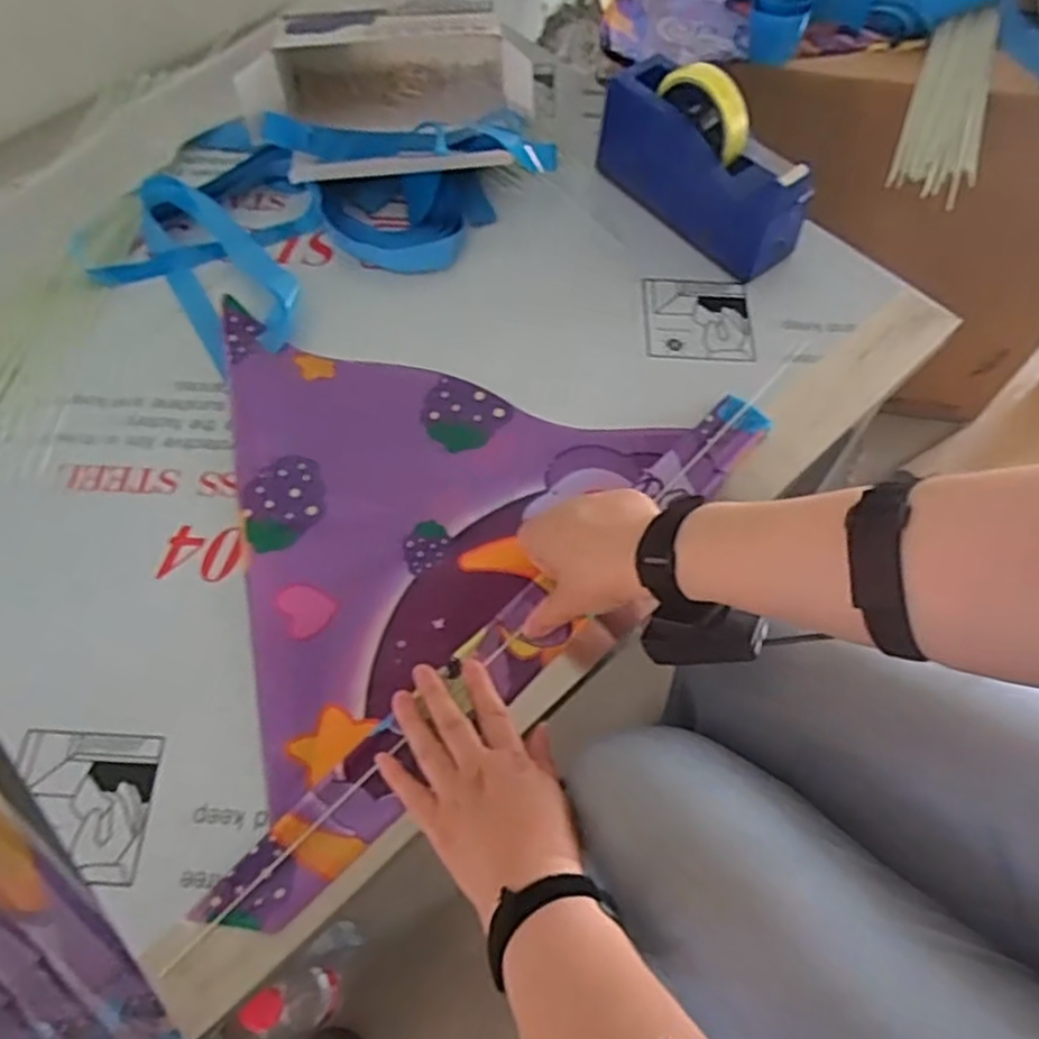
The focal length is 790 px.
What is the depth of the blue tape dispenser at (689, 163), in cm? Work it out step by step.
Edge pixels: (606, 93), (798, 240)
True span ≈ 21.4 cm
Apparent span = √((798 - 606)² + (240 - 93)²) = 242 px
Depth = focal length × true span / apparent span = 790 × 21.4 / 242 = 69.9 cm
